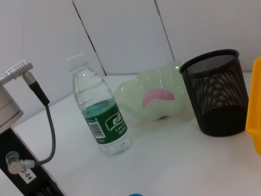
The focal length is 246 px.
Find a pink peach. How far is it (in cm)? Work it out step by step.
Location: (159, 98)
Edge pixels: (143, 98), (172, 92)
Size in the image = √((172 − 143)² + (98 − 92)²) = 30 px
True size ≈ 5.6 cm
Distance = focal length × true size / size in the image = 246 × 5.6 / 30 = 45.9 cm
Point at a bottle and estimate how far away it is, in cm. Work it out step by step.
Location: (102, 118)
Edge pixels: (73, 55), (121, 151)
Size in the image = √((121 − 73)² + (151 − 55)²) = 107 px
True size ≈ 17.6 cm
Distance = focal length × true size / size in the image = 246 × 17.6 / 107 = 40.5 cm
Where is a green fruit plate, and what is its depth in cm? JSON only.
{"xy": [130, 96], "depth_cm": 56.8}
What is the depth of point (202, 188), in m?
0.286
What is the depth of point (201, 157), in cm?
33.6
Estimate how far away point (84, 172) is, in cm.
41.1
